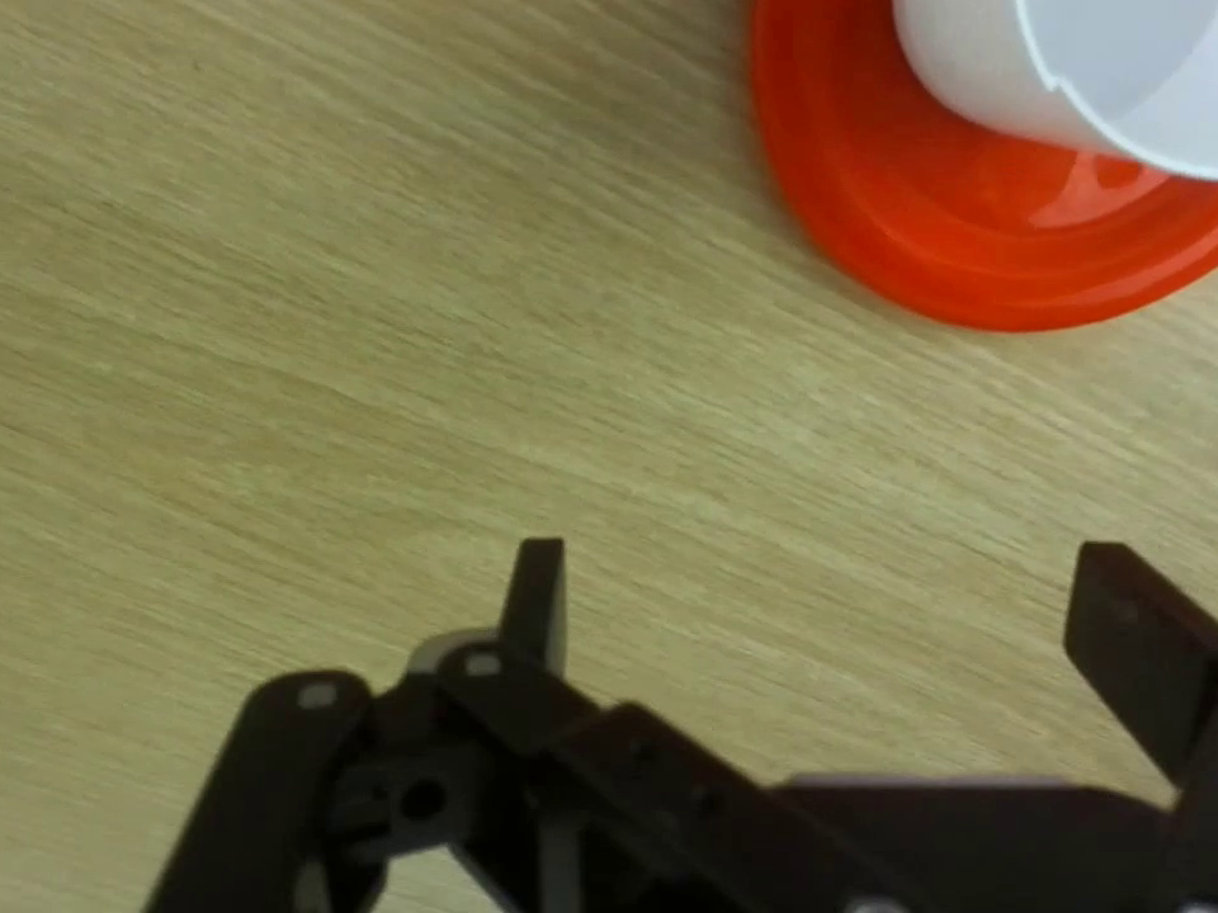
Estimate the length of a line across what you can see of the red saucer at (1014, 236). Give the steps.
Real size ≈ 11.4 cm
Opposite edges: (753, 93), (1196, 277)
Size in the image = sqrt((1196 - 753)^2 + (277 - 93)^2) = 480 px
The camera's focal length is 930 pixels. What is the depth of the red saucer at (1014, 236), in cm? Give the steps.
Depth = focal length * real size / size in the image = 930 * 11.4 / 480 = 22.1 cm
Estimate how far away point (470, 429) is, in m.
0.244
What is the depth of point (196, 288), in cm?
22.9
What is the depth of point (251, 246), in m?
0.225
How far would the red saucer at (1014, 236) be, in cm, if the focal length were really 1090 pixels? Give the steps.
Depth = focal length * real size / size in the image = 1090 * 11.4 / 480 = 25.9 cm
